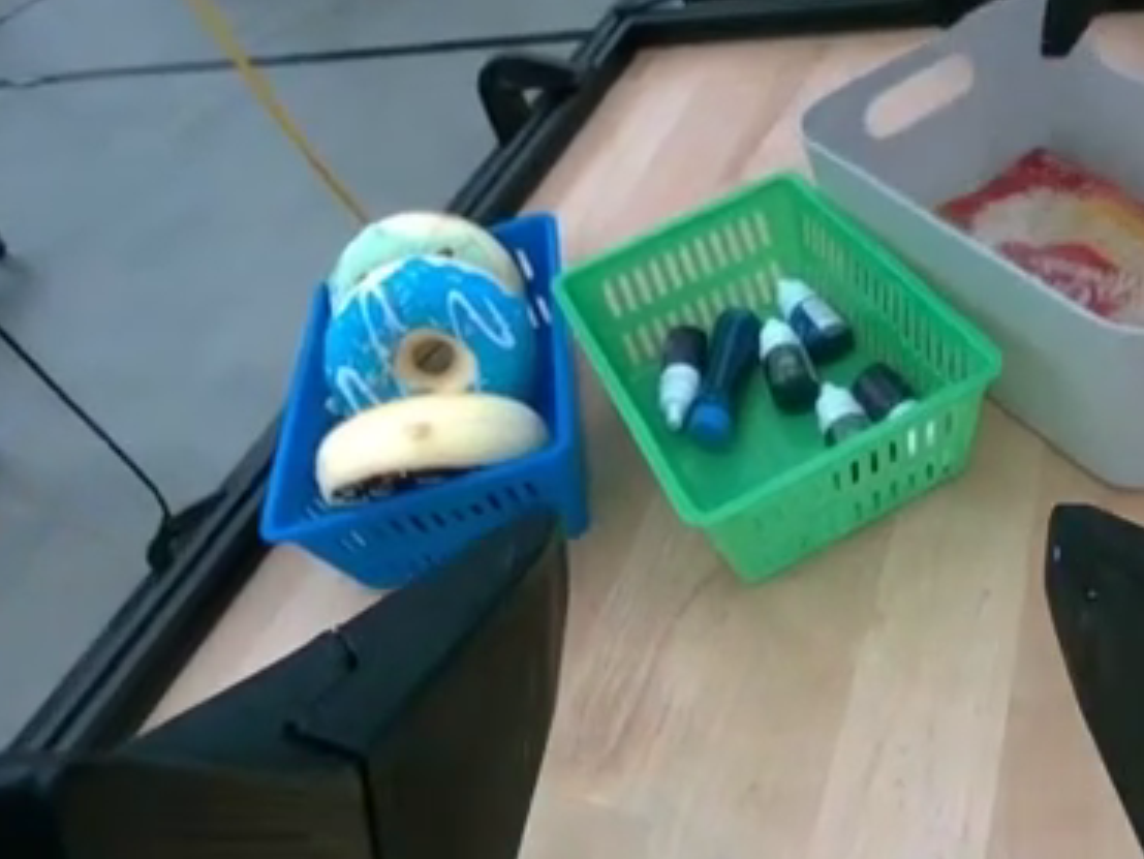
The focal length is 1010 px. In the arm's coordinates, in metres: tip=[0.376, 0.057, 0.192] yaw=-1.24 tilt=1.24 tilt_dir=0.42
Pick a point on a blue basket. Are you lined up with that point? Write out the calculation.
Blue basket: pixel (382, 538)
Where the gripper would land, going straight down: below the picture
Gap right in the picture ≈ -0.168 m
Gap up in the picture ≈ 0.162 m
Picture right, in the arm's axes = (cos(yaw), sin(yaw)) = (cos(-1.24), sin(-1.24)) = (0.325, -0.946)
Picture up, in the arm's axes = (-sin(yaw), cos(yaw)) = (0.946, 0.325)
Move = gap right × picture right + gap up × picture up = -0.168 × (0.325, -0.946) + 0.162 × (0.946, 0.325) = (0.099, 0.212) m
Target = tip + move = (0.376, 0.057) + (0.099, 0.212) = (0.475, 0.269) m
Distance to move = √(0.099² + 0.212²) = 0.234 m
Lined up (within 0.02 m)? 0.234 ≥ 0.02, so no
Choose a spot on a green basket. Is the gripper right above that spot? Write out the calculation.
Green basket: pixel (789, 491)
Where the gripper would land, going straight down: below the picture
Gap right in the picture ≈ -0.021 m
Gap up in the picture ≈ 0.140 m
Picture right, in the arm's axes = (cos(yaw), sin(yaw)) = (cos(-1.24), sin(-1.24)) = (0.325, -0.946)
Picture up, in the arm's axes = (-sin(yaw), cos(yaw)) = (0.946, 0.325)
Move = gap right × picture right + gap up × picture up = -0.021 × (0.325, -0.946) + 0.140 × (0.946, 0.325) = (0.126, 0.065) m
Target = tip + move = (0.376, 0.057) + (0.126, 0.065) = (0.502, 0.122) m
Distance to move = √(0.126² + 0.065²) = 0.142 m
Lined up (within 0.02 m)? 0.142 ≥ 0.02, so no
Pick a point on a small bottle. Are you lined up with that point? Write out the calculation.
Small bottle: pixel (823, 333)
Where the gripper would land, going straight down: below the picture
Gap right in the picture ≈ -0.006 m
Gap up in the picture ≈ 0.244 m
Picture right, in the arm's axes = (cos(yaw), sin(yaw)) = (cos(-1.24), sin(-1.24)) = (0.325, -0.946)
Picture up, in the arm's axes = (-sin(yaw), cos(yaw)) = (0.946, 0.325)
Move = gap right × picture right + gap up × picture up = -0.006 × (0.325, -0.946) + 0.244 × (0.946, 0.325) = (0.229, 0.085) m
Target = tip + move = (0.376, 0.057) + (0.229, 0.085) = (0.605, 0.142) m
Distance to move = √(0.229² + 0.085²) = 0.244 m
Lined up (within 0.02 m)? 0.244 ≥ 0.02, so no
